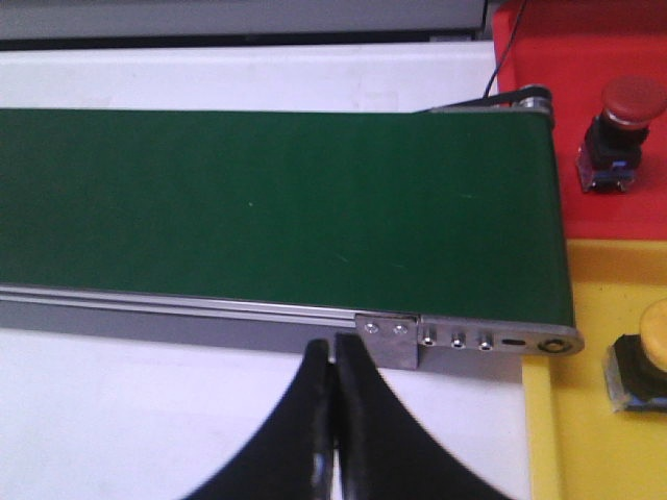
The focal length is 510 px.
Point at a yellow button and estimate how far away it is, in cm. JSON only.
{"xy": [653, 318], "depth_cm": 24.2}
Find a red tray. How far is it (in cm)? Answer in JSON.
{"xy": [573, 46], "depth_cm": 46.5}
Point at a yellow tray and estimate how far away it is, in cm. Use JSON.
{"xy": [591, 452], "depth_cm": 28.1}
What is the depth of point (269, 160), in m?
0.339
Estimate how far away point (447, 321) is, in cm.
26.1
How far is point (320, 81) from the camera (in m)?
0.487
